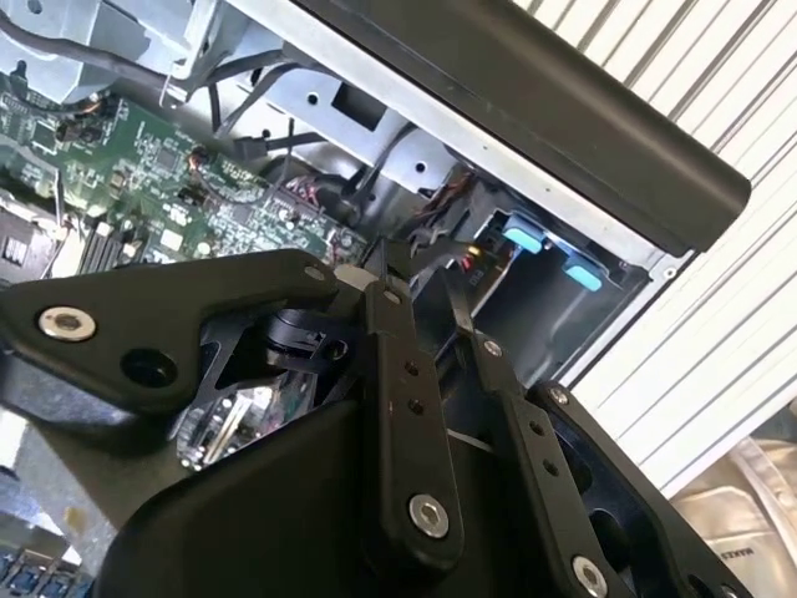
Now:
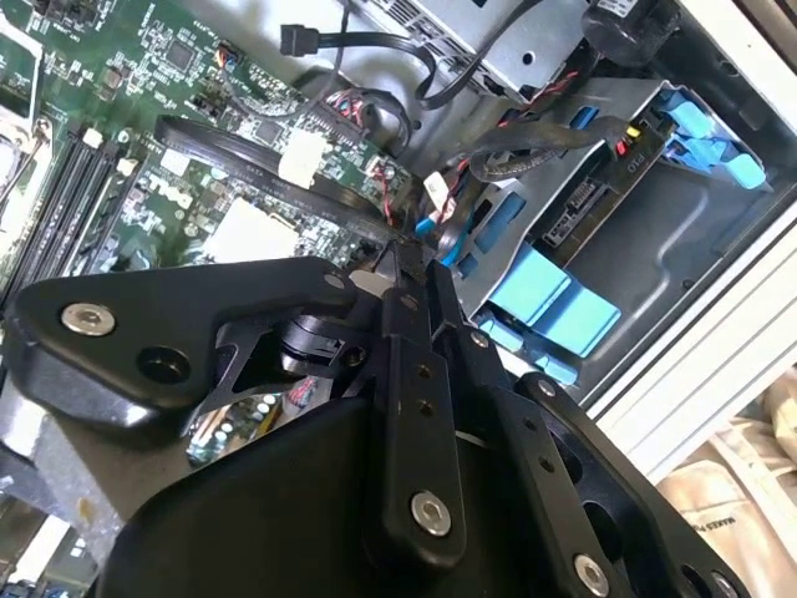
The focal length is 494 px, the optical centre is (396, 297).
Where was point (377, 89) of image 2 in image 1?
[329, 173]
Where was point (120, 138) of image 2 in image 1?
[126, 226]
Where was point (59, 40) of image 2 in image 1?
[77, 155]
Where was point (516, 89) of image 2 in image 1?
[414, 191]
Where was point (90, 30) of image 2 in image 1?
[99, 145]
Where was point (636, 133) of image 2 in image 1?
[477, 252]
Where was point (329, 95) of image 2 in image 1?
[287, 182]
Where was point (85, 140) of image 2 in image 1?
[98, 231]
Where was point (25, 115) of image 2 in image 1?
[54, 213]
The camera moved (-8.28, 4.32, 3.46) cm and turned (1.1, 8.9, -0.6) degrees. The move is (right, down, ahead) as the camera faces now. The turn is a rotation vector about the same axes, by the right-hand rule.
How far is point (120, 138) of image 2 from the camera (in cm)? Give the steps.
Match in image 1: (126, 226)
Lens distortion: small
With the camera's turn undone = (126, 226) rotated by (-1.1, -8.9, 0.6) degrees = (18, 225)
Disparity in x = 18 - 120 = -102 px
Pixels from centre = 18 - 396 = -378 px
Depth = (focal length * move right - pixels from centre * move ahead) / disparity = (494 * (-8.28) - (-378) * 3.46) / (-102) = (-4090.32 - (-1307.88)) / (-102) = -2782.44 / (-102) = 27.3 cm
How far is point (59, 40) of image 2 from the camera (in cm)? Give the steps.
Match in image 1: (77, 155)
Lens distortion: small
With the camera's turn undone = (77, 155) rotated by (-1.1, -8.9, 0.6) degrees = (-41, 144)
Disparity in y = 144 - 40 = 104 px
Pixels from centre = 144 - 297 = -153 px
Depth = (focal length * move down - pixels from centre * move ahead) / disparity = (494 * 4.32 - (-153) * 3.46) / 104 = (2134.08 - (-529.38)) / 104 = 2663.46 / 104 = 25.6 cm
